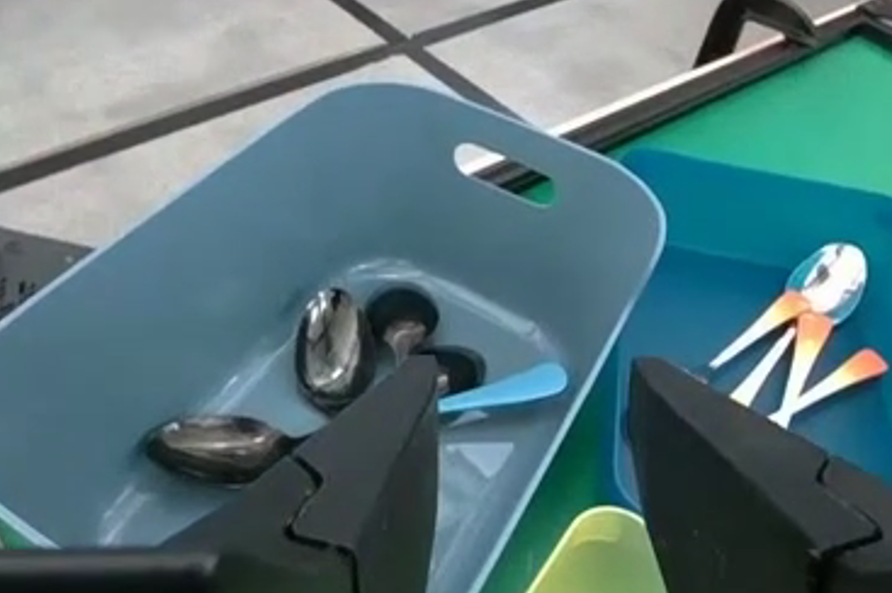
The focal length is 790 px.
<question>To find the shiny spoon at x=825, y=287 in a copy of this photo flipped top-to-bottom, should you look on the right or left?</question>
<answer>right</answer>
<question>With the camera held level facing north, which way from centre lies the light blue bin at x=149, y=341, east or west?</question>
<answer>west</answer>
